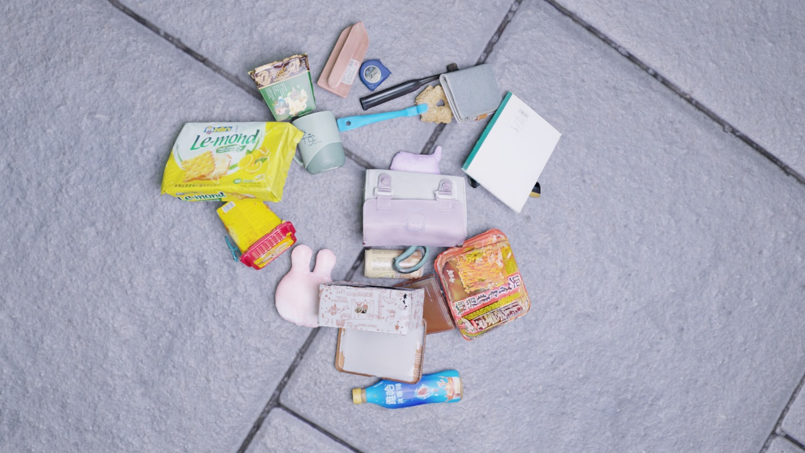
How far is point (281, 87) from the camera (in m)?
1.052
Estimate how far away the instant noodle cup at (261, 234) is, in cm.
109.8
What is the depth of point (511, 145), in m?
1.156
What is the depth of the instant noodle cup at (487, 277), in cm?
115.5
